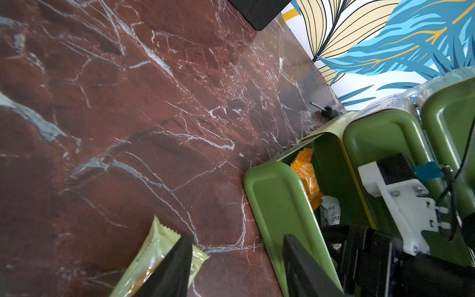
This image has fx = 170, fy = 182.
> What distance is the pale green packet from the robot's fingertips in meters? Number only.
0.05
